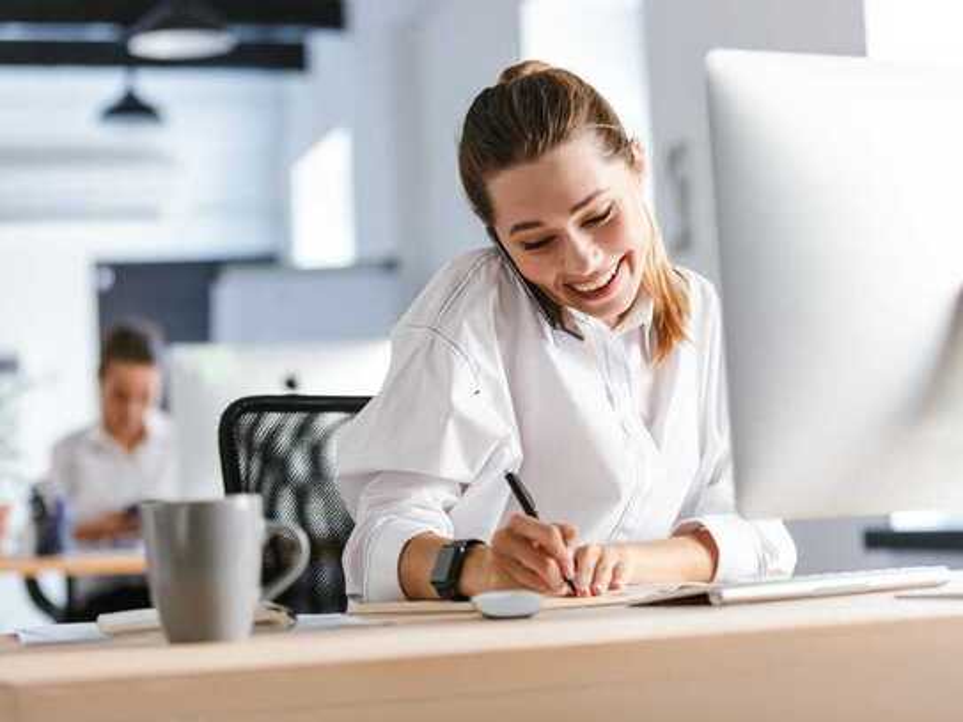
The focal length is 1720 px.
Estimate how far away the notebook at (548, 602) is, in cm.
158.3
